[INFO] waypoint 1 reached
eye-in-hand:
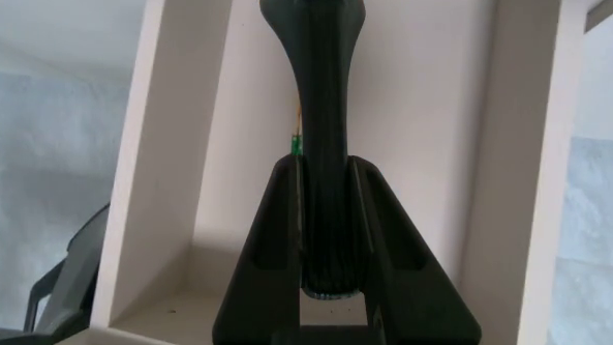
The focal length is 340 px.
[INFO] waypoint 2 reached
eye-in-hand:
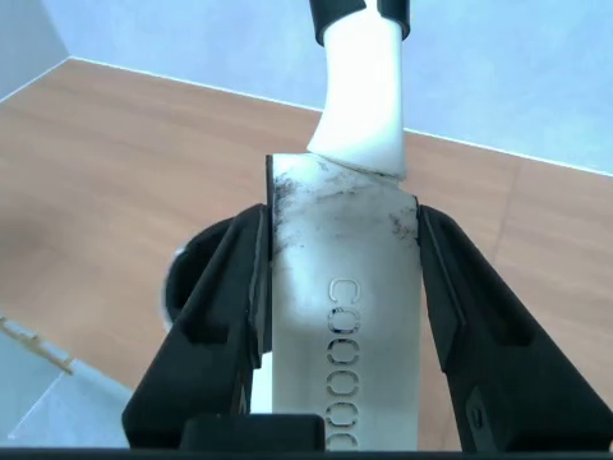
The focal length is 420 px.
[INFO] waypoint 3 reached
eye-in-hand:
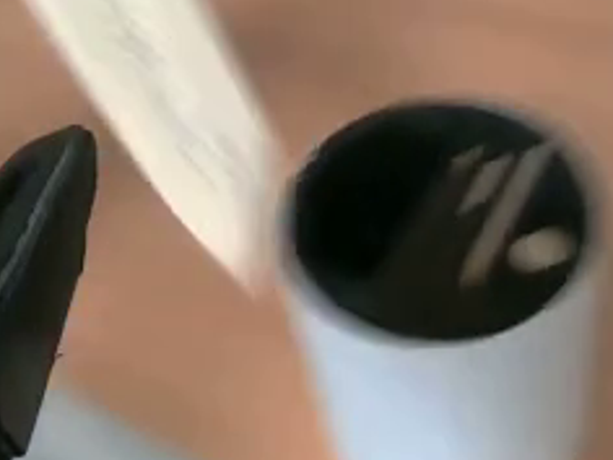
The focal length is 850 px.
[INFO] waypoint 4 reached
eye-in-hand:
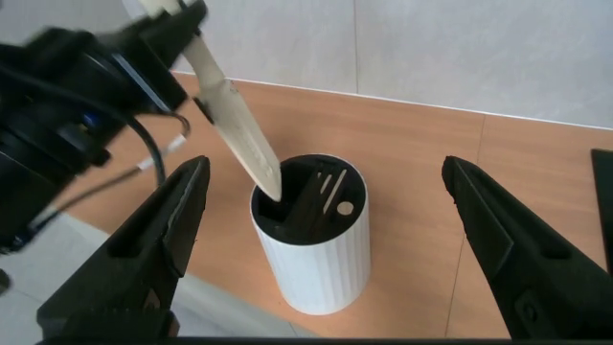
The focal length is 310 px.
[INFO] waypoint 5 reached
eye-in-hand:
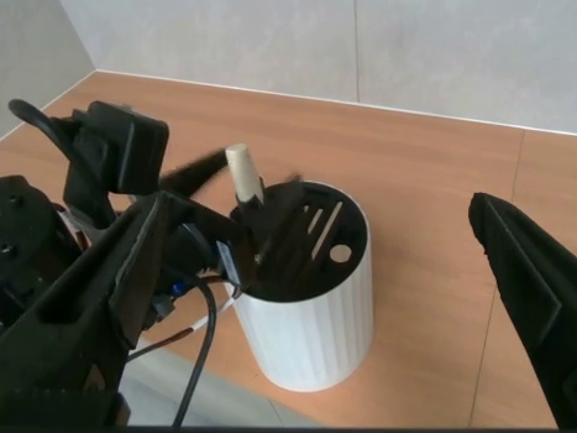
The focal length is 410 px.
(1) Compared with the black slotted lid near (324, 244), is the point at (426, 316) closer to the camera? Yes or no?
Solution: no
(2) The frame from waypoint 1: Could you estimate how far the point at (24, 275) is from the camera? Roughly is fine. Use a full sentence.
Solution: The camera's distance to the point at (24, 275) comes out to 93 cm.
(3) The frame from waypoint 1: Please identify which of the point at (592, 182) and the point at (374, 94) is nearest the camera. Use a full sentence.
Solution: From the camera's viewpoint, the closer of the point at (592, 182) and the point at (374, 94) is the point at (374, 94).
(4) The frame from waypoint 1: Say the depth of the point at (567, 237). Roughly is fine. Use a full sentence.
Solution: The camera is separated from the point at (567, 237) by 72 cm.
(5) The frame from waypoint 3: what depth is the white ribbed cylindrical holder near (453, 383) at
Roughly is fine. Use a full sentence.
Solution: The white ribbed cylindrical holder near (453, 383) sits 36 cm from the camera.
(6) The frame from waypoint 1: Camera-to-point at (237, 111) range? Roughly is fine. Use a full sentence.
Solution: Measured from the camera, the point at (237, 111) is 43 cm away.
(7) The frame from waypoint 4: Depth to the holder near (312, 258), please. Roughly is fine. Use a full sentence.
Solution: The camera sees the holder near (312, 258) at a depth of 37 cm.
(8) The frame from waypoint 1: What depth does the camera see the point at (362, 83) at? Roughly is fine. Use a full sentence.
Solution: The distance from the camera to the point at (362, 83) is 41 cm.
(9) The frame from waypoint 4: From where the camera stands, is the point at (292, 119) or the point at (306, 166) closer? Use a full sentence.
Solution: Of the point at (292, 119) and the point at (306, 166), the shallower in depth is the point at (306, 166).
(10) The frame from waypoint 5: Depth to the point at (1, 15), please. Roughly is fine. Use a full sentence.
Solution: The estimated depth of the point at (1, 15) from the camera is 87 cm.
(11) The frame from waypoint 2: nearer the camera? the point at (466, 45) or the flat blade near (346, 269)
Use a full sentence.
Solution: Of the point at (466, 45) and the flat blade near (346, 269), the shallower in depth is the flat blade near (346, 269).
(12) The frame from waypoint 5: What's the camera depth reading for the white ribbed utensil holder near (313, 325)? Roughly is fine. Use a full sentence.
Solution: Looking through the camera, the white ribbed utensil holder near (313, 325) is about 38 cm away.
